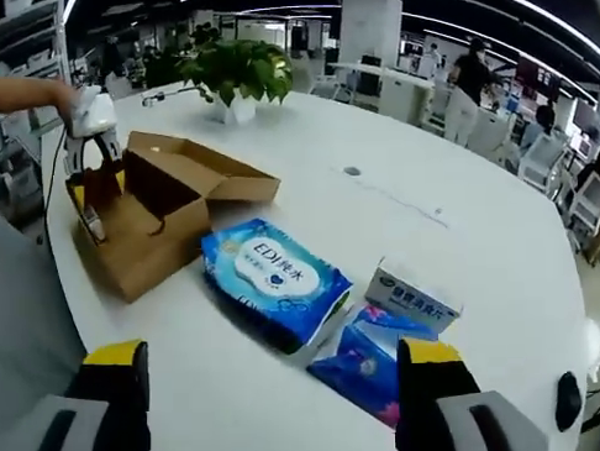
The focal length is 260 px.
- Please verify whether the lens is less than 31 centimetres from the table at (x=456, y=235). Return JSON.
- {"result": false}
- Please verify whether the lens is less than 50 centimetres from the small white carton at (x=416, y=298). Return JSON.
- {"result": true}
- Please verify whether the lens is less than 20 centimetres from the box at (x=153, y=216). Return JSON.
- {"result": false}
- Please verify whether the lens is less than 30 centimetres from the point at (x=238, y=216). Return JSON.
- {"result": false}
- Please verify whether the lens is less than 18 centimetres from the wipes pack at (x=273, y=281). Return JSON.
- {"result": false}
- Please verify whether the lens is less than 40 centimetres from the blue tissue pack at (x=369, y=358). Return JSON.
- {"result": true}
